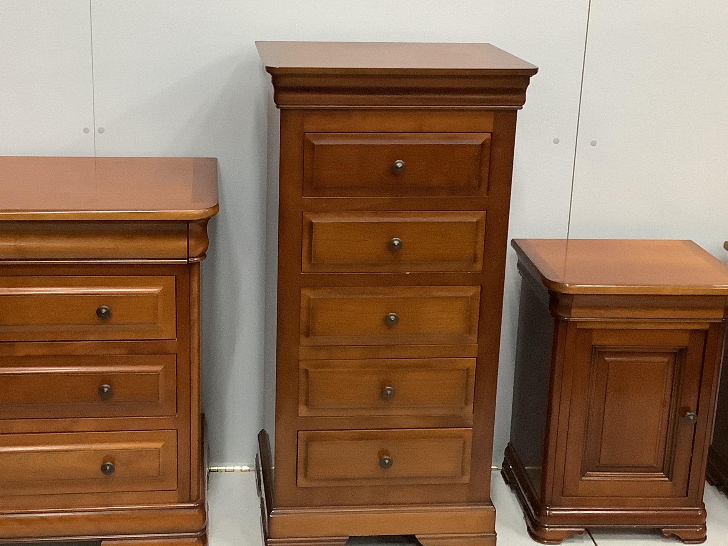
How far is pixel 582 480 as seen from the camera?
8.48 feet

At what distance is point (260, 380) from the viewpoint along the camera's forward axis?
284 cm

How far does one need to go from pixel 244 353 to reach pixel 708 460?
1.26 m

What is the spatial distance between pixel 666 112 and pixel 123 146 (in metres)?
1.36

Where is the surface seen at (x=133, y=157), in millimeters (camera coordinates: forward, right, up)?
(2601, -562, 281)

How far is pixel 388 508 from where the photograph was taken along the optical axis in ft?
8.15

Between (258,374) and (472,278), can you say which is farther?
(258,374)

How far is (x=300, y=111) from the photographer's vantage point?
2.16 meters

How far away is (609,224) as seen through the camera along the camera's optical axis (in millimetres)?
2829

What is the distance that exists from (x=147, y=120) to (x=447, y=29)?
76cm

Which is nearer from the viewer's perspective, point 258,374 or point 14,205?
point 14,205

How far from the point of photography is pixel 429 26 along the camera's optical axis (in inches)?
103

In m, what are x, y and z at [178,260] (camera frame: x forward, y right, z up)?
(2.21, -0.38, 0.03)

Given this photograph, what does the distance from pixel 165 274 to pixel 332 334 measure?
39 centimetres

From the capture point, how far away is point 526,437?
109 inches

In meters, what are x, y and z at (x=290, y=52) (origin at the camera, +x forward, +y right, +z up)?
(2.32, -0.16, 0.48)

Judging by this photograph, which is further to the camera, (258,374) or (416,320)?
(258,374)

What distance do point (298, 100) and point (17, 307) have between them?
72 cm

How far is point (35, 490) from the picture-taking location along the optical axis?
2.33m

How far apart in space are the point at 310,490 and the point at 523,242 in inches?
32.2

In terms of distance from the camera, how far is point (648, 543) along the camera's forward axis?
2.62 metres
